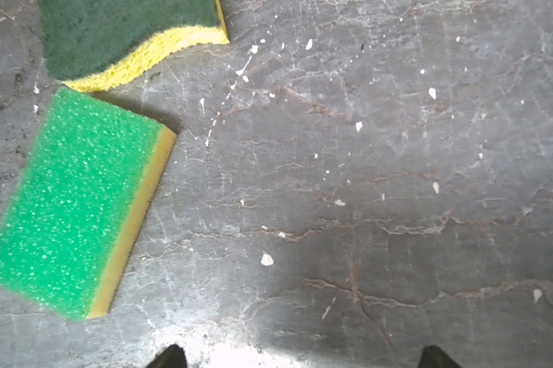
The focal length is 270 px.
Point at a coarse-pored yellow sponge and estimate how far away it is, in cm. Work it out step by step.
Pixel: (119, 16)
Endpoints: (42, 35), (220, 8)
Size in the image = √((220 - 42)² + (35 - 8)²) = 180 px
Actual size ≈ 11.3 cm
Distance = focal length · actual size / size in the image = 270 · 11.3 / 180 = 16.9 cm
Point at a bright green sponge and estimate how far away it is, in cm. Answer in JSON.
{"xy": [74, 216], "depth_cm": 15.3}
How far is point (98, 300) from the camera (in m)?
0.155
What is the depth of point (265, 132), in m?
0.173
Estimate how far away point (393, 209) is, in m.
0.163
